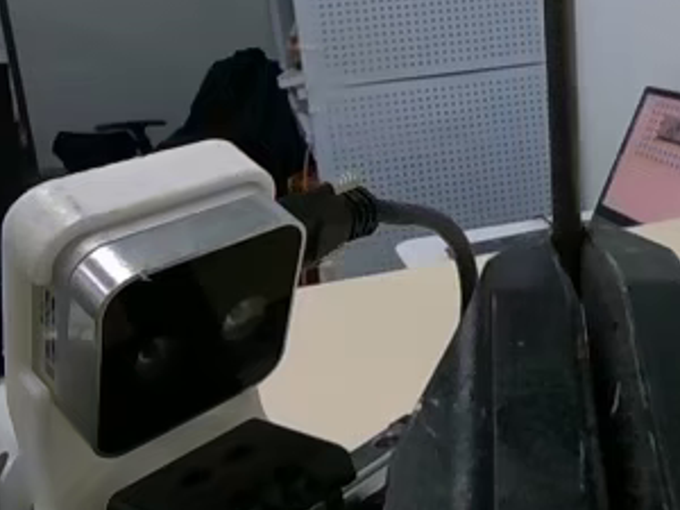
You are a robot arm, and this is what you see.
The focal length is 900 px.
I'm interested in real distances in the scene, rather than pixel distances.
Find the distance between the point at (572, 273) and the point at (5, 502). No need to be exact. Around 7 in.
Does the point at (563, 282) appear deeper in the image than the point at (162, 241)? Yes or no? No.
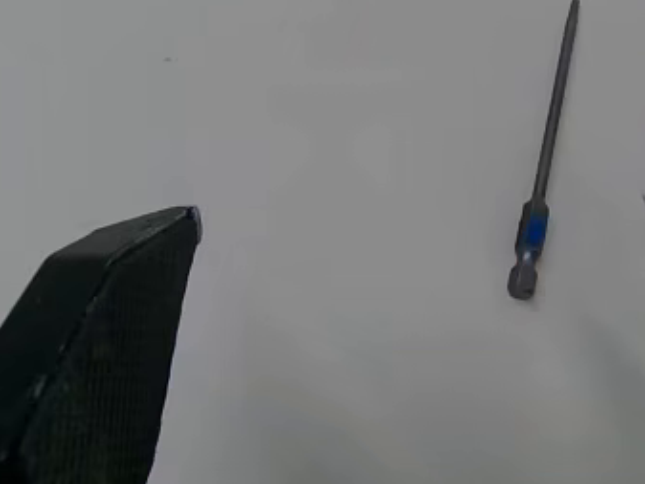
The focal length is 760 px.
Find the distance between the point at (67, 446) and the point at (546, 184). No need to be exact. Around 6 in.
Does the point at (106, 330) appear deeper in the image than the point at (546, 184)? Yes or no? No.
